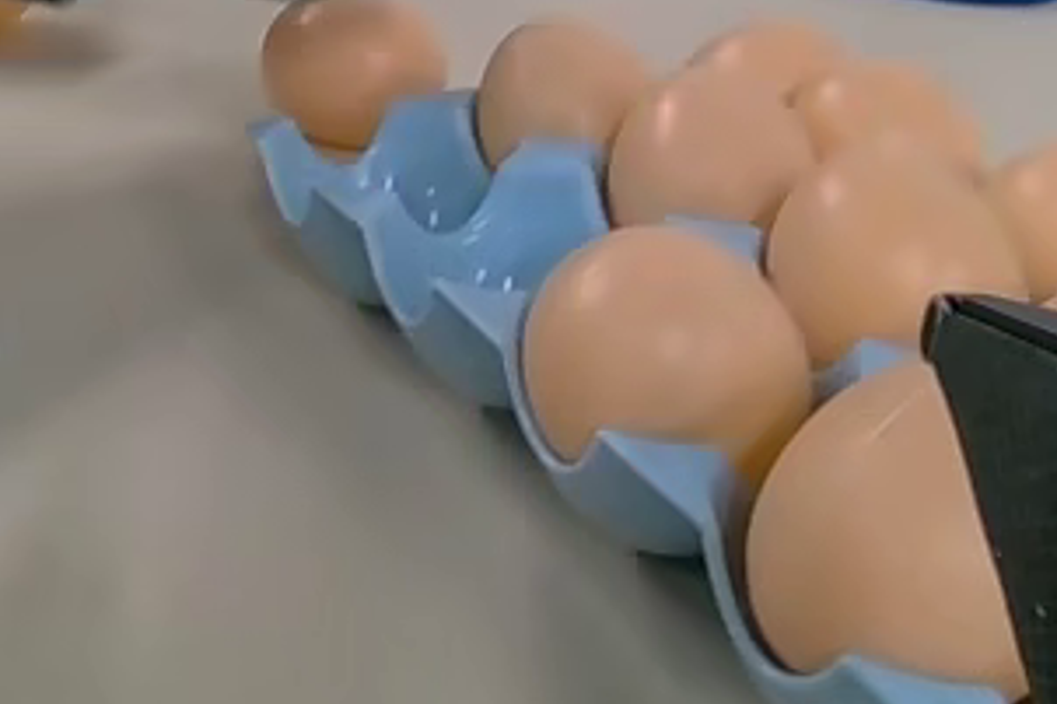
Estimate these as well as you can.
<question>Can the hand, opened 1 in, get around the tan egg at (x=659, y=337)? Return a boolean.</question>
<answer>False</answer>
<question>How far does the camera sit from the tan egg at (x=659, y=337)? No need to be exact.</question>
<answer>Roughly 8 in.</answer>
